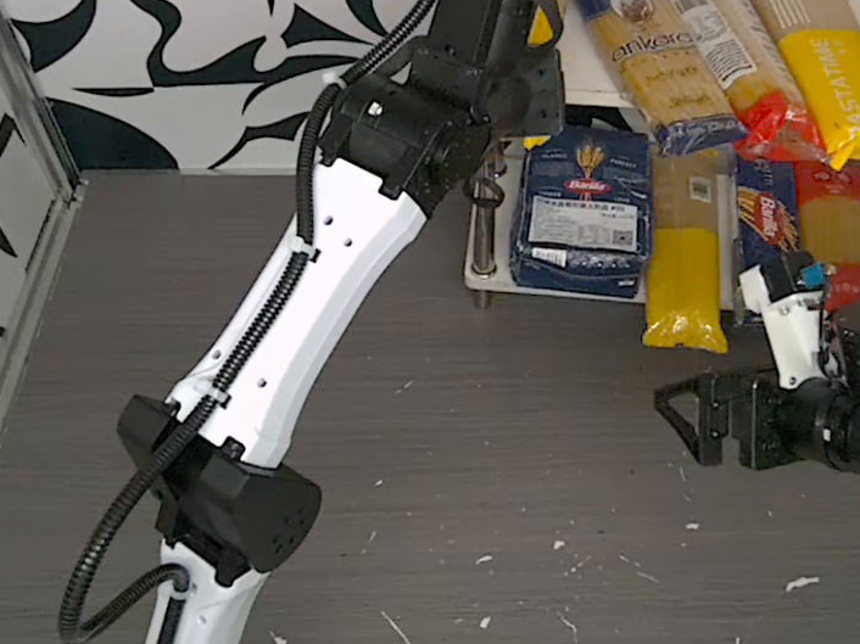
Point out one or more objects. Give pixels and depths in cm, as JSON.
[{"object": "blue Barilla pasta box", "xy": [582, 220], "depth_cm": 101.7}]
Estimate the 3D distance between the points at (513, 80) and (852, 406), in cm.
31.6
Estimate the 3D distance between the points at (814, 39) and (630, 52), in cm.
16.5
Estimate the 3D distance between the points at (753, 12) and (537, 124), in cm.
29.5
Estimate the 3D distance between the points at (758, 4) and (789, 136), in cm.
19.8
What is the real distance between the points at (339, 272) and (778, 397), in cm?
31.9
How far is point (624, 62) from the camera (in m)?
0.804
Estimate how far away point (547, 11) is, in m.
0.587
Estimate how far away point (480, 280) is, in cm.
104.5
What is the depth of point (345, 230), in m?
0.534
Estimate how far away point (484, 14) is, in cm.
56.0
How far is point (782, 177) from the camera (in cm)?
110.3
